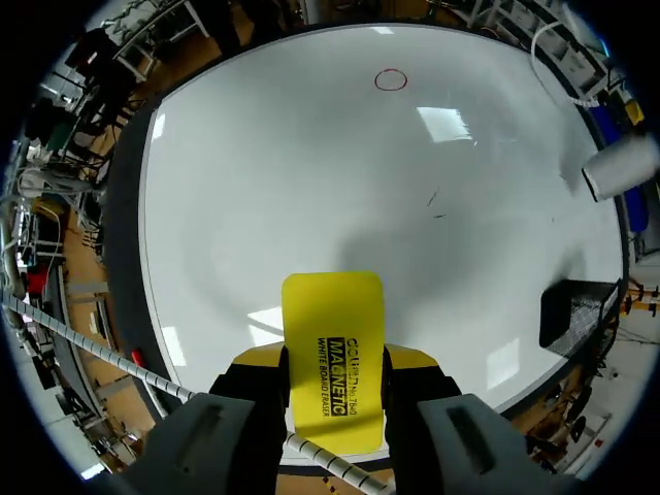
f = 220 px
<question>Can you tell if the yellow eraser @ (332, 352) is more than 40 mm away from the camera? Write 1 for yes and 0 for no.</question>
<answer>1</answer>
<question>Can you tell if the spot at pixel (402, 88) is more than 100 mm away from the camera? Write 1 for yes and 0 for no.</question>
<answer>1</answer>
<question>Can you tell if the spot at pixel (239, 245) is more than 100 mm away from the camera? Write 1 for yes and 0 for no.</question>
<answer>1</answer>
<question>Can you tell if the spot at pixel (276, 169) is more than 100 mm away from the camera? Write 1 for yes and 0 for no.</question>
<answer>1</answer>
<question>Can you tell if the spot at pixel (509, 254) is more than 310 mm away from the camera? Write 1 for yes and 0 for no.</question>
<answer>0</answer>
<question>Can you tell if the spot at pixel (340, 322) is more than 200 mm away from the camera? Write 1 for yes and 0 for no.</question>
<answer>0</answer>
